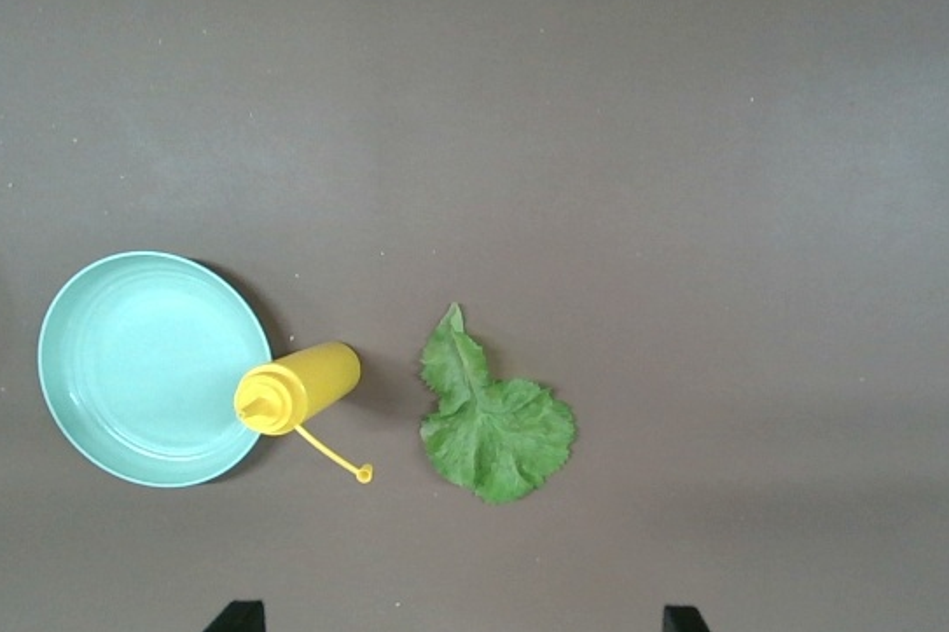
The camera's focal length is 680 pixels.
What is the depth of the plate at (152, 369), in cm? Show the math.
Actual span ≈ 19.7 cm
Edge pixels: (132, 481), (170, 256)
Span in pixels = √((170 - 132)² + (481 - 256)²) = 228 px
Depth = focal length × actual span / span in pixels = 680 × 19.7 / 228 = 58.8 cm
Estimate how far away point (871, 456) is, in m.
0.571
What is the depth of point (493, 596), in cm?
60.7
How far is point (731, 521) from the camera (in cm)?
58.6
